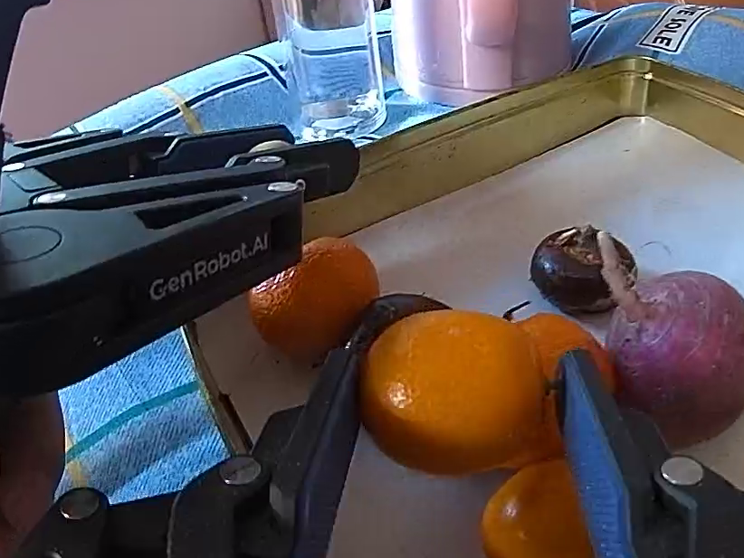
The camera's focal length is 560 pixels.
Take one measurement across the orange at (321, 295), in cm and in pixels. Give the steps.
Real size ≈ 4.6 cm
Edge pixels: (266, 341), (368, 257)
Size in the image = √((368 - 266)² + (341 - 257)²) = 132 px
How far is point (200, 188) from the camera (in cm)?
12.1
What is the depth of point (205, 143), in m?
0.170
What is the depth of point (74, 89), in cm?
117.6
